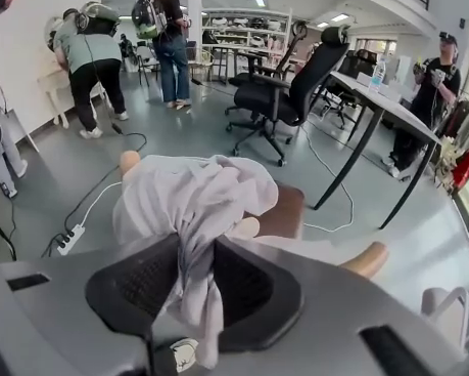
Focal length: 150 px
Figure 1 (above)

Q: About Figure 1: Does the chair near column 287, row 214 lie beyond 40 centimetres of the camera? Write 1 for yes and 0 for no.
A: 1
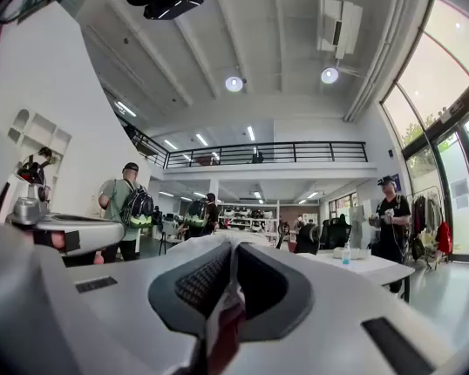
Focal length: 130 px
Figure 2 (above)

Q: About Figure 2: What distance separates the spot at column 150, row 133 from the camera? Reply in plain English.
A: The spot at column 150, row 133 lies at roughly 650 centimetres from the camera.
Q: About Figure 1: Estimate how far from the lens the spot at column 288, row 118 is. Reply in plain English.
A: The spot at column 288, row 118 has a depth from the camera of 113 centimetres.
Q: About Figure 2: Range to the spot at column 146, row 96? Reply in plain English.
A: The spot at column 146, row 96 sits 490 centimetres from the camera.
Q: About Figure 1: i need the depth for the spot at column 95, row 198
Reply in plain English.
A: The spot at column 95, row 198 appears at a camera distance of 85 centimetres.
